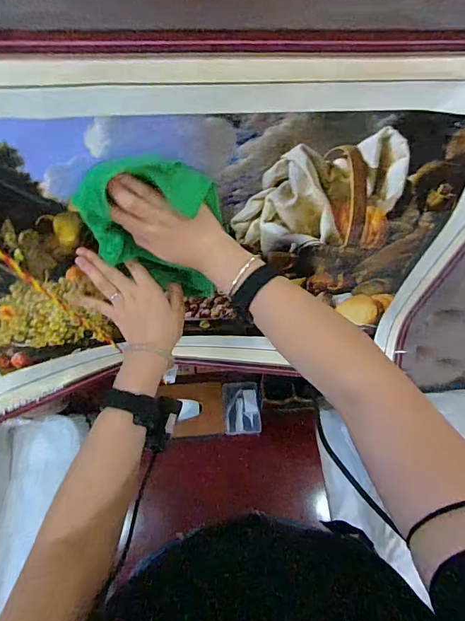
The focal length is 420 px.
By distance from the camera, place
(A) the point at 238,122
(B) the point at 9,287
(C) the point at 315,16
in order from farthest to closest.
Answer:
(B) the point at 9,287
(C) the point at 315,16
(A) the point at 238,122

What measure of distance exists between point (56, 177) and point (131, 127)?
106 millimetres

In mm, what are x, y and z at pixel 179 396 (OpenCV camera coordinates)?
(-133, 217, 1049)

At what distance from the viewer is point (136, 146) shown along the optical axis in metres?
0.431

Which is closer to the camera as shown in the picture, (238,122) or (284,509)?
(238,122)

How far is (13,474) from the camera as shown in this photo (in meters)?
0.985

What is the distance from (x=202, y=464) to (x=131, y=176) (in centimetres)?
78.4

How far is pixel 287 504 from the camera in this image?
976mm

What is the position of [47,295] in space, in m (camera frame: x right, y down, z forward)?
(-0.257, -0.021, 0.578)

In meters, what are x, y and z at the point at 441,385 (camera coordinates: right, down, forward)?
(0.515, 0.184, 1.027)

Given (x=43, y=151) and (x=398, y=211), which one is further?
(x=398, y=211)

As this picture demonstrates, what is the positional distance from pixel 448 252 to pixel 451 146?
159 mm

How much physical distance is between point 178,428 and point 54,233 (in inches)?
26.03

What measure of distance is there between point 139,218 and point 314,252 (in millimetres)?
238

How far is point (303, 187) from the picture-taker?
48.7 cm

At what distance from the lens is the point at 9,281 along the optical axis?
54.9 cm

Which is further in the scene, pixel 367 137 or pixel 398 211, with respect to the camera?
pixel 398 211

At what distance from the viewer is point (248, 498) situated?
39.41 inches

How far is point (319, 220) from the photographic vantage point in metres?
0.516

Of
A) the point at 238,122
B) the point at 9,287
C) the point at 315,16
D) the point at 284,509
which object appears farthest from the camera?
the point at 284,509

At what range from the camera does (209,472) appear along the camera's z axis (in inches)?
40.02

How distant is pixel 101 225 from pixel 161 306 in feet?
0.405

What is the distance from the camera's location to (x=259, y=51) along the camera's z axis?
504mm
